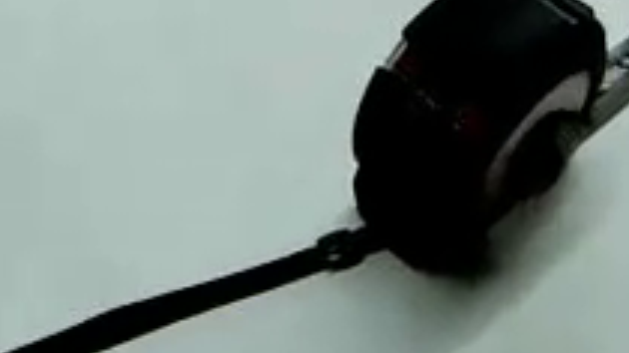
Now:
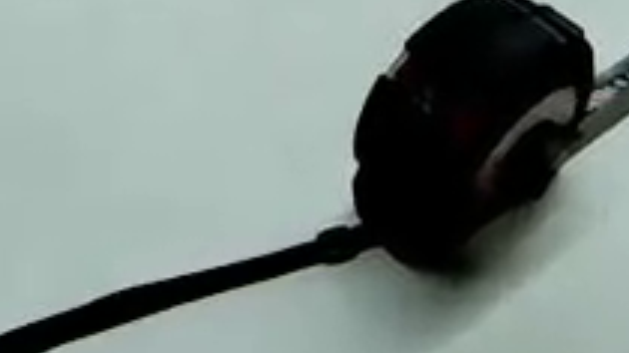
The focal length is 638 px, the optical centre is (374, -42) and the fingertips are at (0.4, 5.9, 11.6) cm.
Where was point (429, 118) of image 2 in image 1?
[434, 112]
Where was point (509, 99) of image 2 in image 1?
[519, 89]
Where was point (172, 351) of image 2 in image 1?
out of view
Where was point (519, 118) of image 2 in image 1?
[531, 108]
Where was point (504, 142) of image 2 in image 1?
[515, 134]
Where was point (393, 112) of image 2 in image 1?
[394, 106]
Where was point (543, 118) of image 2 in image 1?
[555, 107]
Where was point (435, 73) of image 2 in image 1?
[437, 63]
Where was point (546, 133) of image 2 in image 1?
[557, 120]
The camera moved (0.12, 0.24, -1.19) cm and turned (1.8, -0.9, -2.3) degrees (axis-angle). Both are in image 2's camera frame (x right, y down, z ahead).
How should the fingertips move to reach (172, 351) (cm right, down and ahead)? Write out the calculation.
In image 1: out of view, so can't triangulate
Estimated depth: about 15.9 cm
Right of the camera: about -6.1 cm
Down from the camera: about 11.9 cm
From the fingertips = (right, down, depth) - fingertips = (-6.1, 11.9, 15.9) - (0.4, 5.9, 11.6) = (-6.5, 6.0, 4.3) cm
Would the fingertips close on that exact spot? no
